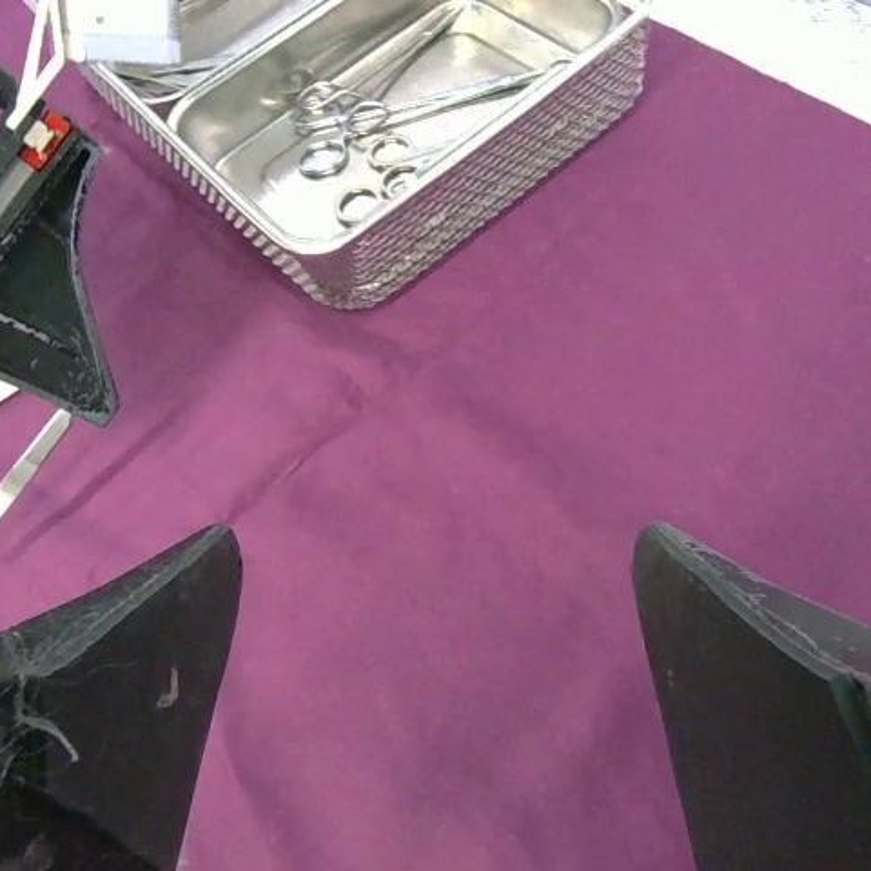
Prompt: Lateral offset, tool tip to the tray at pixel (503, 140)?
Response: 1.3 inches to the right

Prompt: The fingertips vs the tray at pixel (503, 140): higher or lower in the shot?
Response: lower

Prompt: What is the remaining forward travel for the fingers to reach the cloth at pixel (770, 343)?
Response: roughly 8.0 inches

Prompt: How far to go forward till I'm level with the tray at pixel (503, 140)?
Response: roughly 11.3 inches

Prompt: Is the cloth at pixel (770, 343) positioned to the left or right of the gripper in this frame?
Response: right

